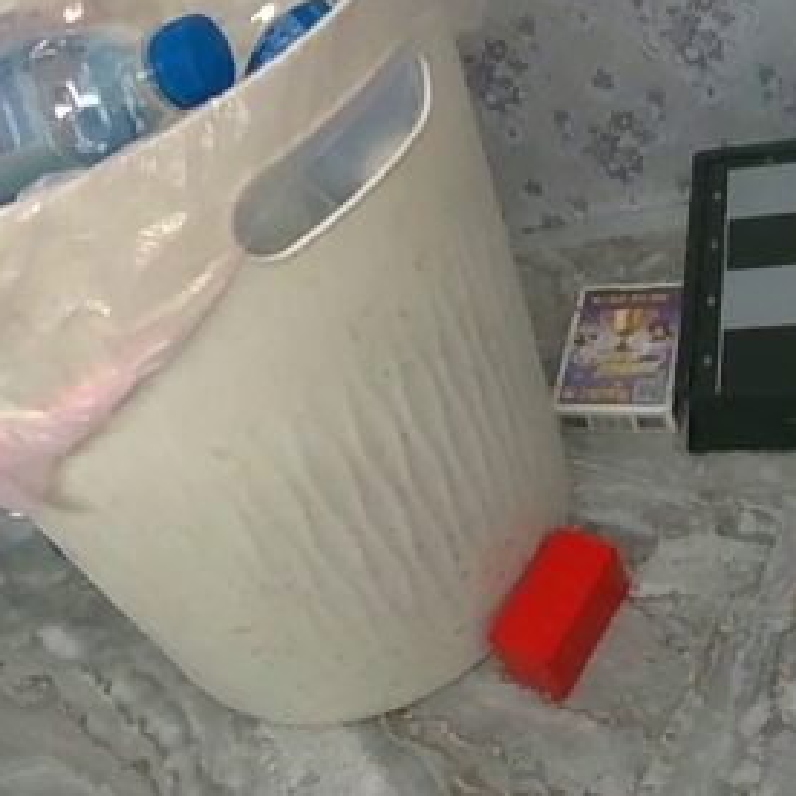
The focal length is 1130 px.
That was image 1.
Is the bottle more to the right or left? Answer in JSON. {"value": "left"}
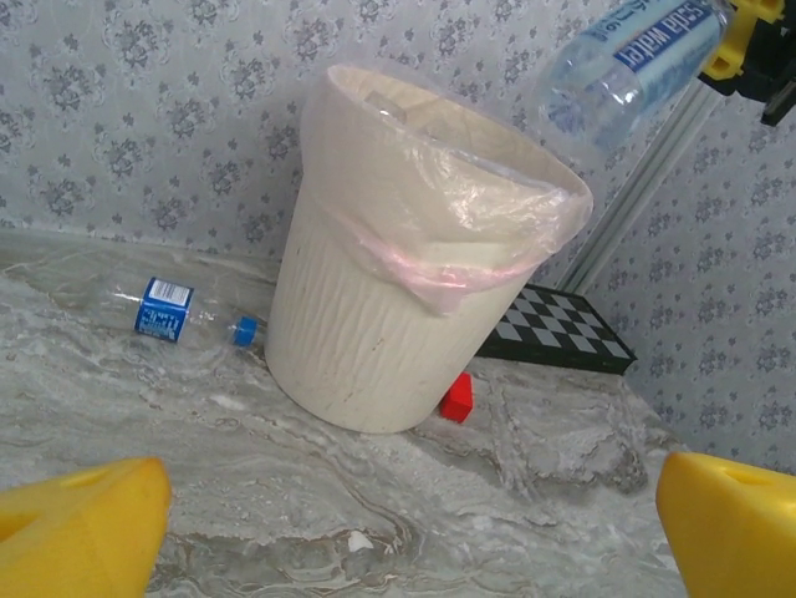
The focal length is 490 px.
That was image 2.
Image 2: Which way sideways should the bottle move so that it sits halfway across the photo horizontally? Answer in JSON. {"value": "left"}
